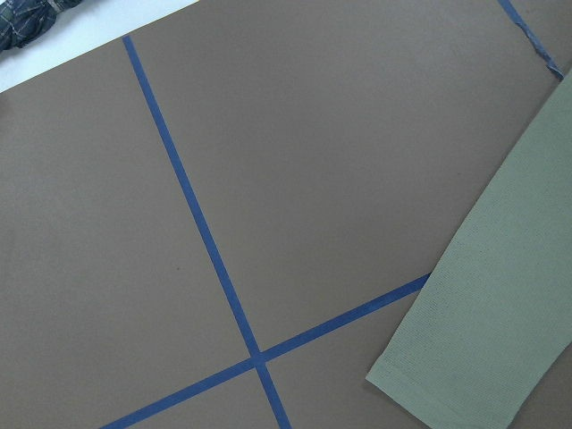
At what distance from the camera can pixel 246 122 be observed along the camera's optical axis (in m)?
0.451

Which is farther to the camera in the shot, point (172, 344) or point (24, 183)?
point (24, 183)

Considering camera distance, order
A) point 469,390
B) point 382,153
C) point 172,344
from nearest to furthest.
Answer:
point 469,390, point 172,344, point 382,153

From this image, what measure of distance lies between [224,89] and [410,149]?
0.212m

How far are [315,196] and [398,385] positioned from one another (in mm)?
194

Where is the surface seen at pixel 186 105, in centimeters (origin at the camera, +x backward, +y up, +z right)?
(-46.2, 12.3, -11.1)

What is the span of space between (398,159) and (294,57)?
16.4 centimetres

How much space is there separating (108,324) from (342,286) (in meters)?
0.235

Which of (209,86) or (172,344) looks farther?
(209,86)

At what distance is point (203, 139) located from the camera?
0.451 m

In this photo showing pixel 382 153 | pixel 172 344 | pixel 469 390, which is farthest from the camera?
pixel 382 153

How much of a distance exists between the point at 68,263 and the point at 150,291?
3.76 inches

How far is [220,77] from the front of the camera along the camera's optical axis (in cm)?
46.7

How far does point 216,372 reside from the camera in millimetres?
394

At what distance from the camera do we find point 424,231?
16.02 inches

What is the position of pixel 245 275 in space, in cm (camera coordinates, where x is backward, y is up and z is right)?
(-41.2, -5.8, -4.1)

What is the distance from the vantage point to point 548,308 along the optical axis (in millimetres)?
379

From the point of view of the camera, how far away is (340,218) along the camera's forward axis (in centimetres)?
41.7

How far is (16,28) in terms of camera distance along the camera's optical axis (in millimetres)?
588

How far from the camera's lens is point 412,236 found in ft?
1.335

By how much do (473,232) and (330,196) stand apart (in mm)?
142

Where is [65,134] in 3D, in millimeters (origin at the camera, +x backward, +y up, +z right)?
(-467, 93, -248)

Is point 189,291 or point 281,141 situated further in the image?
point 281,141
